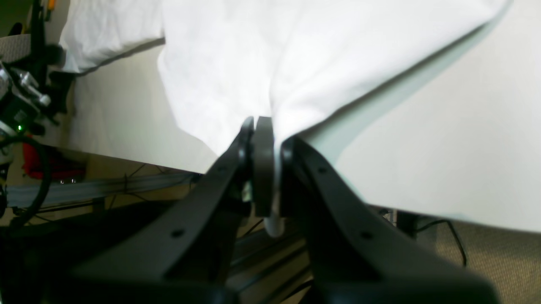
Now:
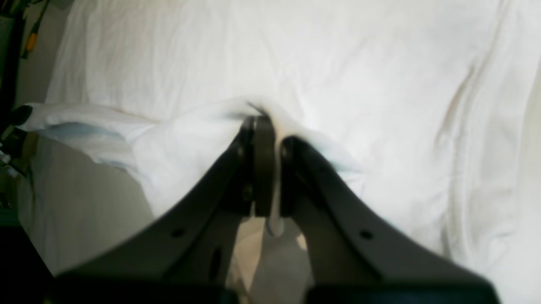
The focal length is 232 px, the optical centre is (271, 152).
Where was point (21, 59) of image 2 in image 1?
[45, 22]
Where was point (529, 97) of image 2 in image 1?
out of view
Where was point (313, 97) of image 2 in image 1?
out of view
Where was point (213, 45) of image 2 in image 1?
out of view
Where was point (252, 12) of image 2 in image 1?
out of view
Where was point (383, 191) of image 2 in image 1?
out of view
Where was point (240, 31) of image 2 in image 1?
out of view
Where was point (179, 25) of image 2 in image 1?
out of view
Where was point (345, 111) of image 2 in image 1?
out of view
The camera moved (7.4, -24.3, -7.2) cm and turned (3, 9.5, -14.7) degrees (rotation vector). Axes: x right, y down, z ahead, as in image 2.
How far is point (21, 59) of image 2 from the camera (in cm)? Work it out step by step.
Match in image 1: (45, 22)
Lens distortion: too large to triangulate
Depth ≈ 63.8 cm
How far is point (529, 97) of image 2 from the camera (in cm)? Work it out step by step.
Match in image 1: out of view, so can't triangulate
Depth ≈ 13.1 cm
